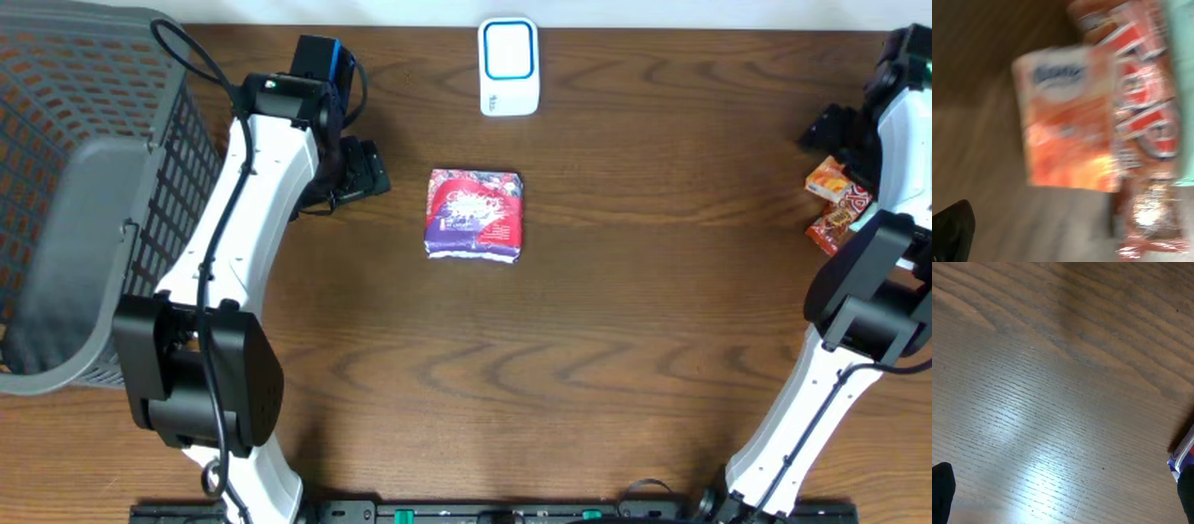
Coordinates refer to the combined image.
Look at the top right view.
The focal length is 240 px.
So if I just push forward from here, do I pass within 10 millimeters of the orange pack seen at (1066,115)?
No
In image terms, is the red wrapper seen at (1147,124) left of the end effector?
No
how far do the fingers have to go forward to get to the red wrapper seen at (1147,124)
57 millimeters
